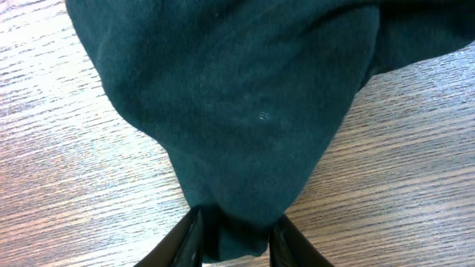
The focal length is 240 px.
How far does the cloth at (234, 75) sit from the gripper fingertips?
around 5.5 centimeters
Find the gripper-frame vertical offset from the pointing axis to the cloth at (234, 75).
5.5 centimeters up
